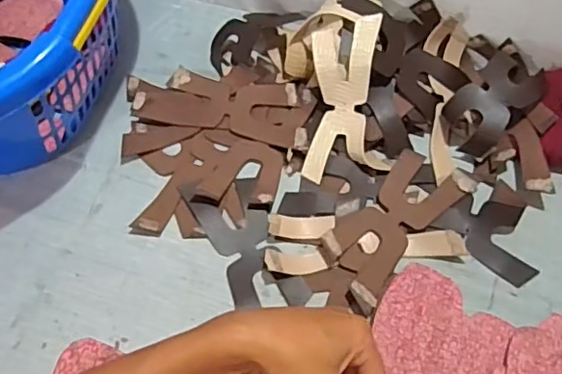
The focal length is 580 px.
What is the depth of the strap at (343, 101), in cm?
70.1
